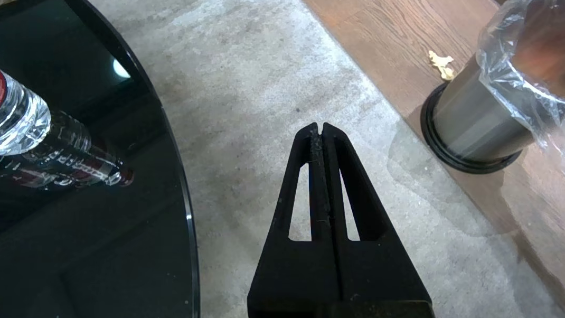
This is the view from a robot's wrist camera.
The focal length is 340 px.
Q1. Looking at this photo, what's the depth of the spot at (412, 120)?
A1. 79.5cm

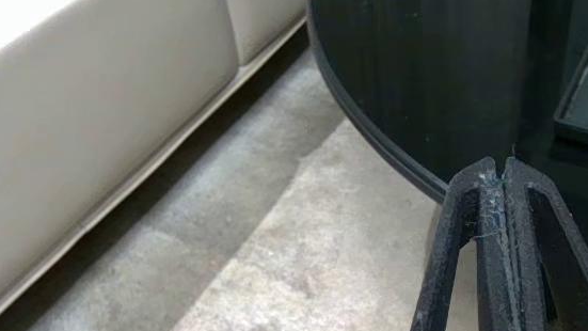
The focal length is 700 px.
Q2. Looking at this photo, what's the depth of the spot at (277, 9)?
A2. 127.5cm

